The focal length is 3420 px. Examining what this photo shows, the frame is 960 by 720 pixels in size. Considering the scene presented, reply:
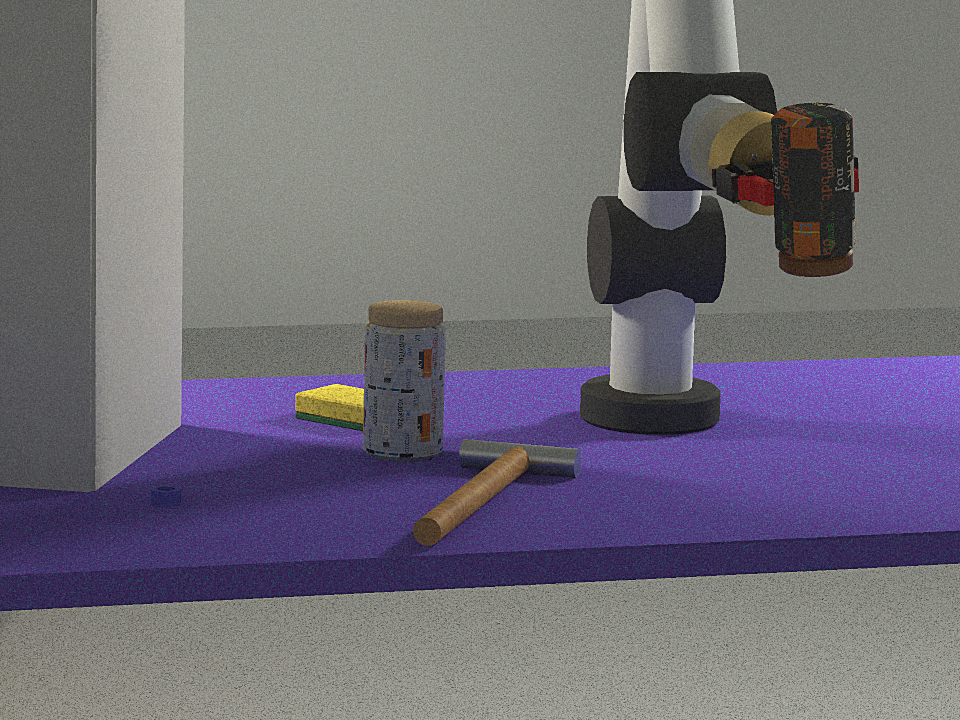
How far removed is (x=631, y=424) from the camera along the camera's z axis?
10.980 ft

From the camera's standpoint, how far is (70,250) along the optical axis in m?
3.016

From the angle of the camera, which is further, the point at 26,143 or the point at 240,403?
the point at 240,403

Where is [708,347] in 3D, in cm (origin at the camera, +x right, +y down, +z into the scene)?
(52.9, -2.9, 791.8)

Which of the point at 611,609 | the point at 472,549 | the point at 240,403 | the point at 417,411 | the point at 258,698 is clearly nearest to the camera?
the point at 472,549

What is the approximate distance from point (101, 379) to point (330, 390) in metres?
0.383

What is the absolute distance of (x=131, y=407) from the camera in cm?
316.0

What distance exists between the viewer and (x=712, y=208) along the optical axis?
11.008 ft

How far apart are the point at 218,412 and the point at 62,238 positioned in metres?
0.429

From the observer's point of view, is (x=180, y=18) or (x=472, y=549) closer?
(x=472, y=549)

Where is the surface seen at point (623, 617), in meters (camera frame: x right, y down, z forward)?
(0.235, 0.422, 5.612)

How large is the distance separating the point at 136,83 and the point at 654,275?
55.7 cm

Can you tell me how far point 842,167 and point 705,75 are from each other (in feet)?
0.853

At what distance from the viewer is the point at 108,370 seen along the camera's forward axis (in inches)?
121.20

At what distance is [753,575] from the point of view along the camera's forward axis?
5.898 metres

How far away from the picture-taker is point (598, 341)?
26.102 ft

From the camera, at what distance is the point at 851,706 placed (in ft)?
16.907
